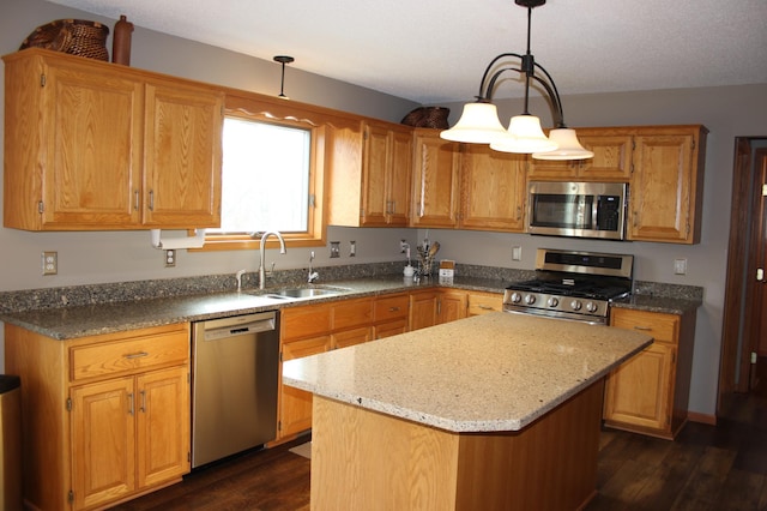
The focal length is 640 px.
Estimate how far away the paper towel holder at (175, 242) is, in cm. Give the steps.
Edge pixels: (151, 239), (205, 239)
Actual span: about 31.7 cm
Span in the image = 205 - 151 = 54 px
Distance from the camera = focal length * actual span / span in the image = 640 * 31.7 / 54 = 375.7 cm
